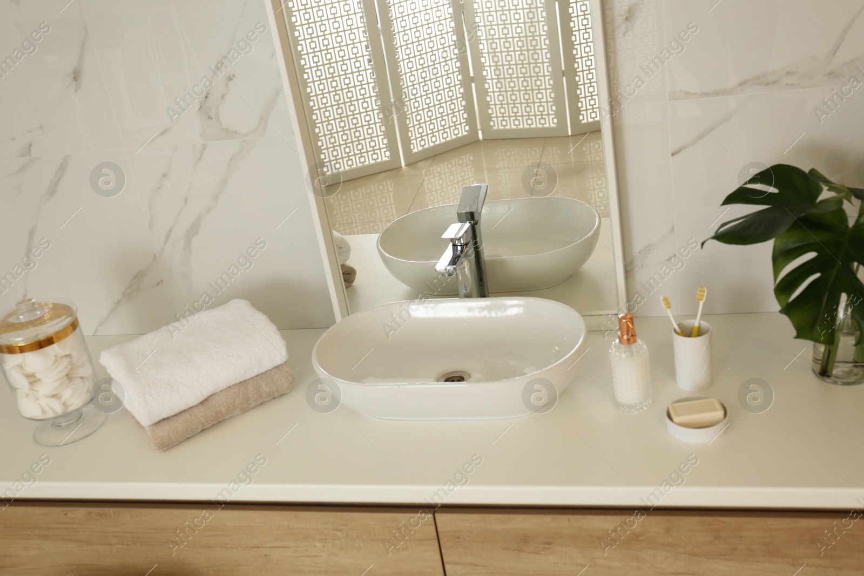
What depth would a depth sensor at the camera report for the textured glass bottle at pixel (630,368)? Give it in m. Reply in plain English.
It's 1.86 meters away.
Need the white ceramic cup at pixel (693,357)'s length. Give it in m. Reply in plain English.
My estimate is 0.12 meters.
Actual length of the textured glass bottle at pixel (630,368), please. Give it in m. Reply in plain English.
0.17 meters.
